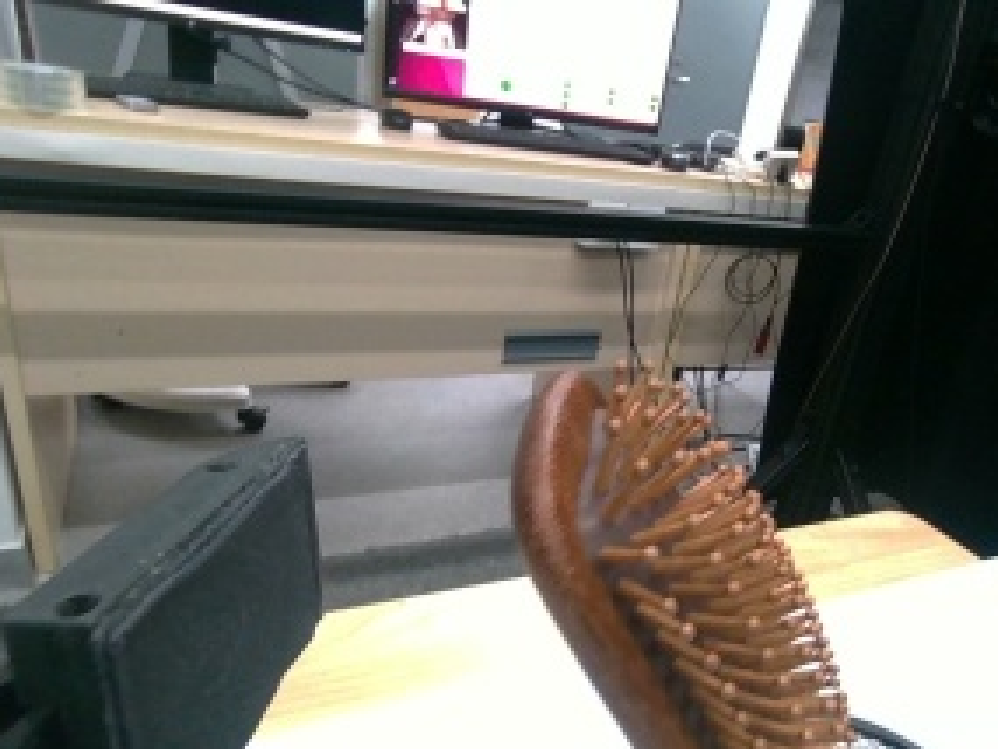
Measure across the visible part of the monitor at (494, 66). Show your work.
Real size ≈ 60.9 cm
Edges: (386, 66), (670, 66)
Size in the image = 670 − 386 = 284 px
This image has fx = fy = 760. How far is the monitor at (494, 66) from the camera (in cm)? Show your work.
Distance = focal length × real size / size in the image = 760 × 60.9 / 284 = 163.0 cm
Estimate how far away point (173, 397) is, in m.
1.71
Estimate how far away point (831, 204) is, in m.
1.33
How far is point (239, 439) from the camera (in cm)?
175.4
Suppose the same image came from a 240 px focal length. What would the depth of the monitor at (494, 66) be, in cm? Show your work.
Distance = focal length × real size / size in the image = 240 × 60.9 / 284 = 51.5 cm
